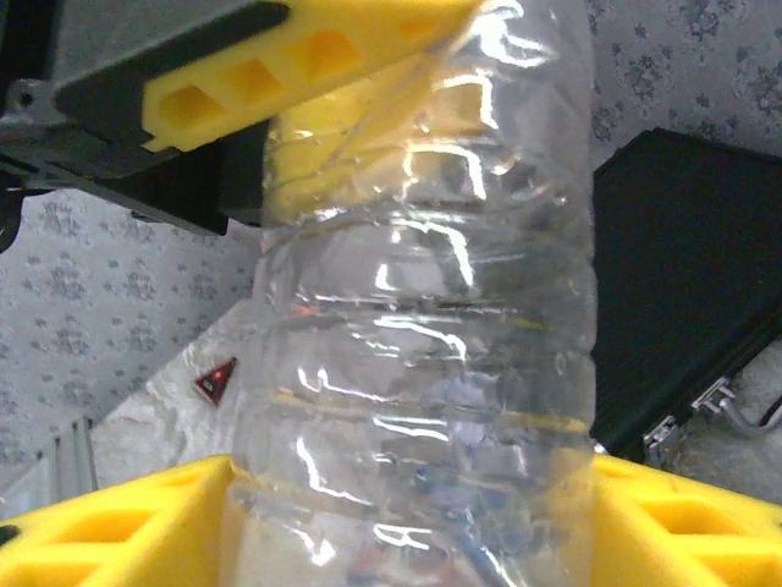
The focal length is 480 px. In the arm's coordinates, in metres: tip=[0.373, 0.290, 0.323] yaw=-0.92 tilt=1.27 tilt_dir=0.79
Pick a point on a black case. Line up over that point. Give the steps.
Black case: pixel (684, 294)
Going straight down, the gripper lands at: (398, 474)
Error right in the picture ≈ 0.135 m
Error up in the picture ≈ 0.205 m
Picture right, in the arm's axes = (cos(yaw), sin(yaw)) = (cos(-0.92), sin(-0.92)) = (0.606, -0.796)
Picture up, in the arm's axes = (-sin(yaw), cos(yaw)) = (0.796, 0.606)
Move = error right × picture right + error up × picture up = 0.135 × (0.606, -0.796) + 0.205 × (0.796, 0.606) = (0.245, 0.017) m
New position = tip + move = (0.373, 0.290) + (0.245, 0.017) = (0.618, 0.307) m
Length of the move = √(0.245² + 0.017²) = 0.246 m
Already lined up (within 0.02 m)? 0.246 ≥ 0.02, so no
